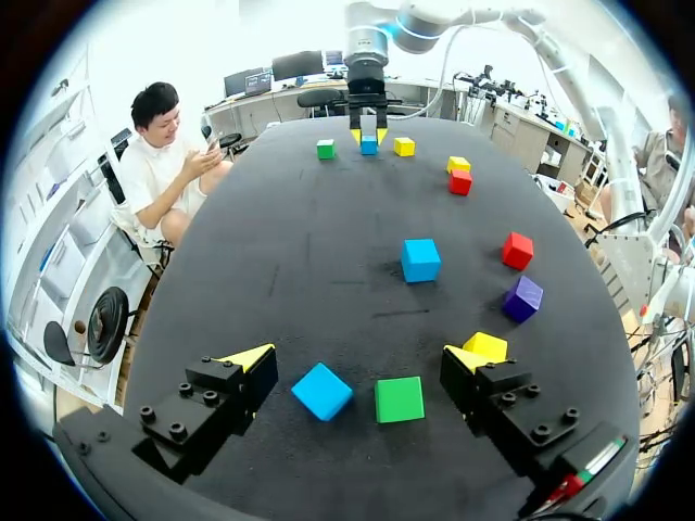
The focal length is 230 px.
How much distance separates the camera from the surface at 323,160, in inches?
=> 15.8 in
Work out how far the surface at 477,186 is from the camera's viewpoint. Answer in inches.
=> 13.5 in
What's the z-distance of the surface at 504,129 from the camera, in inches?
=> 56.3 in
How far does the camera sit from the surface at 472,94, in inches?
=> 66.1 in
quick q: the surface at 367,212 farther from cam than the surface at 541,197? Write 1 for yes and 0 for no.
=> 0
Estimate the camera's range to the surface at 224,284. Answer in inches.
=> 8.9 in
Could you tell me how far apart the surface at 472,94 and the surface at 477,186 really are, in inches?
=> 92.7 in
